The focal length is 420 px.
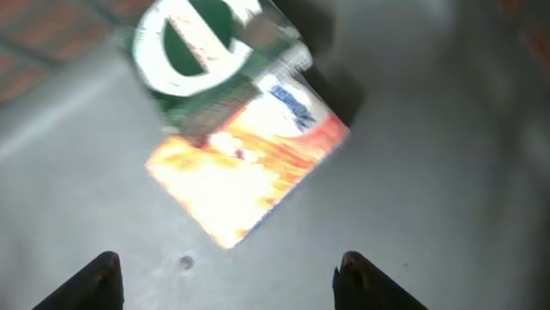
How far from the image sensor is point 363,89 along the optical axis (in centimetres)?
19.8

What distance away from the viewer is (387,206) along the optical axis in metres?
0.199

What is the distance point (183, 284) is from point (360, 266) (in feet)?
0.474

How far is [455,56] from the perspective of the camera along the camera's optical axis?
7.60 inches

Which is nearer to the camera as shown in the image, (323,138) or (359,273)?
(359,273)

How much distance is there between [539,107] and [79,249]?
0.731 ft

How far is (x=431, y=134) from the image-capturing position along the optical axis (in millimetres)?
197

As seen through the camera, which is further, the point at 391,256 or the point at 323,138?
the point at 391,256

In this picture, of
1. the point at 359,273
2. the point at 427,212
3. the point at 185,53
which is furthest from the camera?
the point at 427,212

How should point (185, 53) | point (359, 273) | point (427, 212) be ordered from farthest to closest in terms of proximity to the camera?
point (427, 212), point (185, 53), point (359, 273)

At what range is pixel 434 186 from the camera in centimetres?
19.7

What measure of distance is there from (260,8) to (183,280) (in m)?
0.133

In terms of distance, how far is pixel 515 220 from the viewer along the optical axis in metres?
0.195

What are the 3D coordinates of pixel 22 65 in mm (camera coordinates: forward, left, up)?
(171, 112, 39)

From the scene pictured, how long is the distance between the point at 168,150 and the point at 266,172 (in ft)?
0.146

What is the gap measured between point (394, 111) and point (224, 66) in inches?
3.29

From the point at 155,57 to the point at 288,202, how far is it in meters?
0.090

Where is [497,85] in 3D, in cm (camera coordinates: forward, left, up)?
(19.1, -9.5, 3.0)

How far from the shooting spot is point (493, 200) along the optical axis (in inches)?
7.69

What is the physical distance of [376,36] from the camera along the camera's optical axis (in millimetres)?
196

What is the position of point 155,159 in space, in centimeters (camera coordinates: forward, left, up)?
(18.3, 5.3, -0.2)

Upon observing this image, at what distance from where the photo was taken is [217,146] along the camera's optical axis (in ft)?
0.582

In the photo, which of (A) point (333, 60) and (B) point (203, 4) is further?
(A) point (333, 60)
